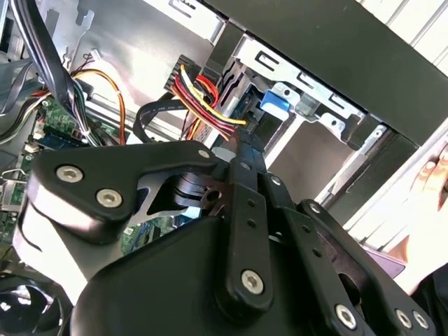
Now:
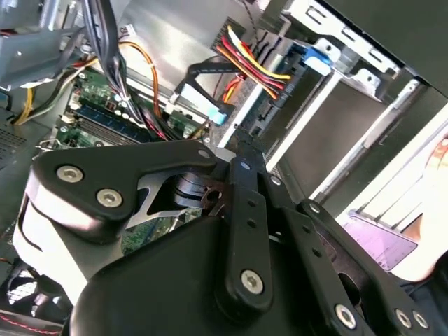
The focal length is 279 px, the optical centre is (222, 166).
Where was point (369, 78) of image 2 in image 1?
[334, 122]
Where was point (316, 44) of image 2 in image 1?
[274, 87]
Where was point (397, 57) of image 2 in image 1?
[360, 105]
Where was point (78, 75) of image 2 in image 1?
[41, 103]
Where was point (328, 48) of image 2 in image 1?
[286, 92]
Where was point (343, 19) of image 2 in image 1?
[297, 65]
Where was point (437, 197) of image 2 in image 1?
[423, 220]
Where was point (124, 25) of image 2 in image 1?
[89, 51]
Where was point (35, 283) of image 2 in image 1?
out of view
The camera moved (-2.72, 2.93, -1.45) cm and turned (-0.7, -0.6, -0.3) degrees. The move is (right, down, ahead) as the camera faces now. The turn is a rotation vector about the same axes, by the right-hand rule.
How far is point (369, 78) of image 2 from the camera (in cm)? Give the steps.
Same point in image 1: (334, 122)
Lens distortion: small
Without the rotation = (334, 122) rotated by (0.7, 0.6, 0.3) degrees = (338, 119)
Shift in y = 119 - 78 = 41 px
Pixels from centre = 119 - 166 = -47 px
Depth = (focal length * move down - pixels from centre * move ahead) / shift = (279 * 2.93 - (-47) * (-1.45)) / 41 = (817.47 - 68.15) / 41 = 749.32 / 41 = 18.3 cm
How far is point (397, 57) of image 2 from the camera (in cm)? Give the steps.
Same point in image 1: (360, 105)
Lens distortion: small
Without the rotation = (360, 105) rotated by (0.7, 0.6, 0.3) degrees = (364, 102)
Shift in y = 102 - 57 = 45 px
Pixels from centre = 102 - 166 = -64 px
Depth = (focal length * move down - pixels from centre * move ahead) / shift = (279 * 2.93 - (-64) * (-1.45)) / 45 = (817.47 - 92.8) / 45 = 724.67 / 45 = 16.1 cm
